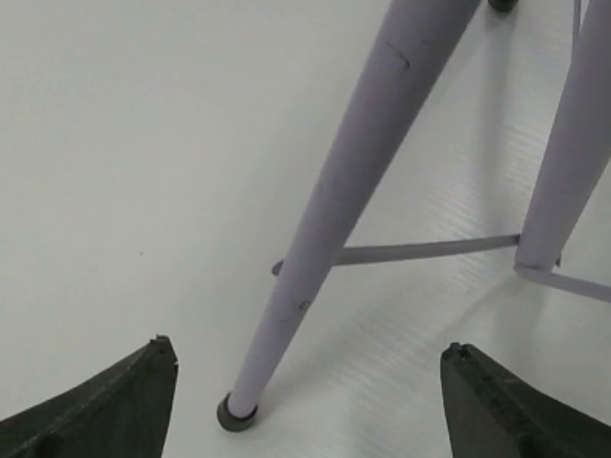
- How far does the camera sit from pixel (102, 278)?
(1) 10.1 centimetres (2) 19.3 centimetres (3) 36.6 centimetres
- (3)
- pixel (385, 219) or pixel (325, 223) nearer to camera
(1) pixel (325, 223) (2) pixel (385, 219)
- (1)
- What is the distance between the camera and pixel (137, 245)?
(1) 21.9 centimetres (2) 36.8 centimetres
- (2)
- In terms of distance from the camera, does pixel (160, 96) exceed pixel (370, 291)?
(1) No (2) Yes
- (2)
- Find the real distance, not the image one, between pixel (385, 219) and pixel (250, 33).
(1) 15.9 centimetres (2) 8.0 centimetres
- (1)
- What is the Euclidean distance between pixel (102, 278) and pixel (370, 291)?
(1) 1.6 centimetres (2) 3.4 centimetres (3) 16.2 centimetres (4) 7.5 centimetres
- (3)
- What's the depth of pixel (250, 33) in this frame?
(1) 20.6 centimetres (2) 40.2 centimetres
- (2)
